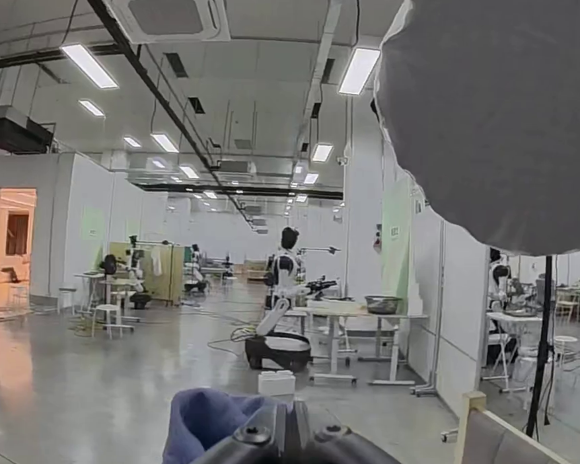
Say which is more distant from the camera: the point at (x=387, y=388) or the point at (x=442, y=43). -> the point at (x=387, y=388)
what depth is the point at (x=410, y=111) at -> 2.8 ft
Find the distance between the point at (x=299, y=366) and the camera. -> 12.3 ft
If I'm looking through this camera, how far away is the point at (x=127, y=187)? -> 23.9 ft
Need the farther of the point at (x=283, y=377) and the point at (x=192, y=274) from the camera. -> the point at (x=192, y=274)
